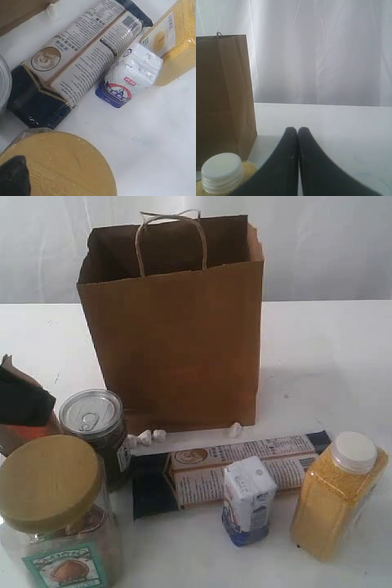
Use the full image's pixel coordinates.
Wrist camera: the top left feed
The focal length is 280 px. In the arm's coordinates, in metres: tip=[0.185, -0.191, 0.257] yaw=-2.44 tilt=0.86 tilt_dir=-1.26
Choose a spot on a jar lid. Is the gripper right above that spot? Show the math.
Jar lid: at (64, 187)
Spot straight below the gripper: (64, 194)
Error right in the image ≈ 0.000 m
Error up in the image ≈ 0.004 m
Image right, in the arm's axes = (cos(yaw), sin(yaw)) = (cos(-2.44), sin(-2.44)) = (-0.764, -0.645)
Image up, in the arm's axes = (-sin(yaw), cos(yaw)) = (0.645, -0.764)
Move = error right × image right + error up × image up = 0.000 × (-0.764, -0.645) + 0.004 × (0.645, -0.764) = (0.003, -0.003) m
Target = tip + move = (0.185, -0.191) + (0.003, -0.003) = (0.188, -0.194) m
Length of the move = √(0.003² + (-0.003)²) = 0.004 m
Lined up (within 0.02 m)? 0.004 < 0.02, so yes
